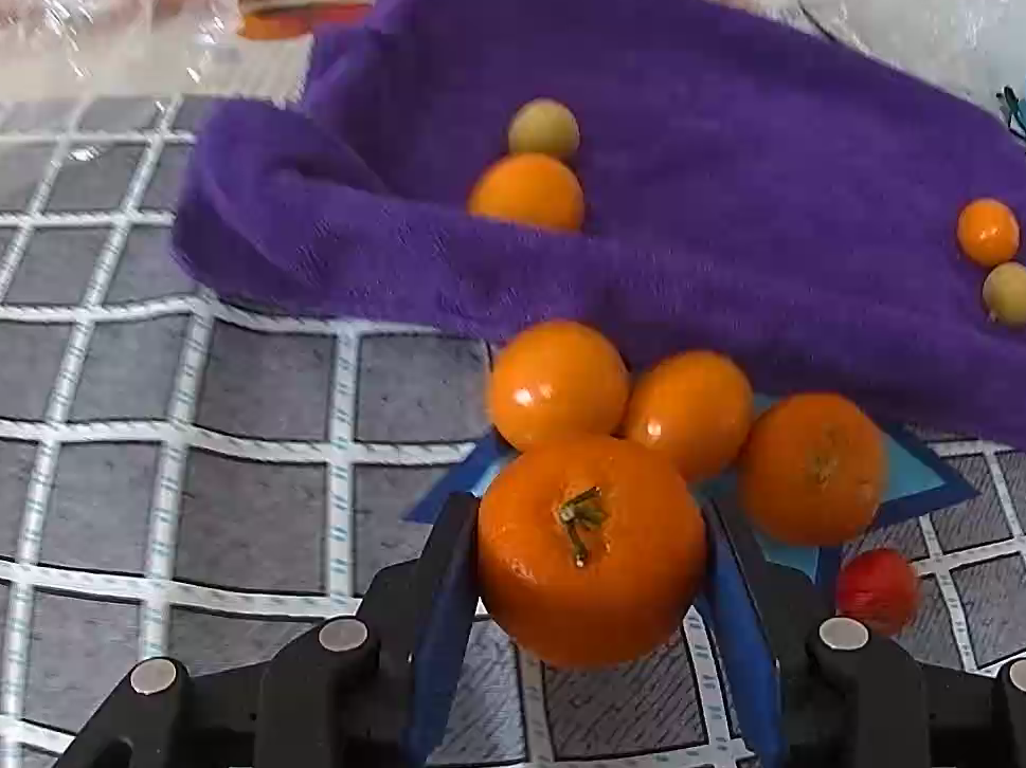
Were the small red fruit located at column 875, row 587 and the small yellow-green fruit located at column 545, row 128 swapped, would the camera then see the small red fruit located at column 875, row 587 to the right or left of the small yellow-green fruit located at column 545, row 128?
left
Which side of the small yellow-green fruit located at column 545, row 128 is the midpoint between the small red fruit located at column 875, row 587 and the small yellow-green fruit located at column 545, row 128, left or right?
right
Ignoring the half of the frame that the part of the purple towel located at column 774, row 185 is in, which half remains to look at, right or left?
left
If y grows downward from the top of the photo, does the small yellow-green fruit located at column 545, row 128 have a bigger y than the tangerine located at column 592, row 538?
no
